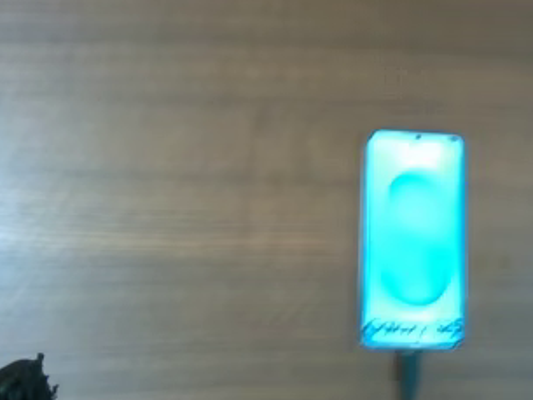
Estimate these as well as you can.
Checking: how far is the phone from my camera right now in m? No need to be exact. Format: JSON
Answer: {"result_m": 0.39}
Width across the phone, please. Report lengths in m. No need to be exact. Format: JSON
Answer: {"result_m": 0.07}
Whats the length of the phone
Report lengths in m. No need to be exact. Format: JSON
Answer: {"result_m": 0.15}
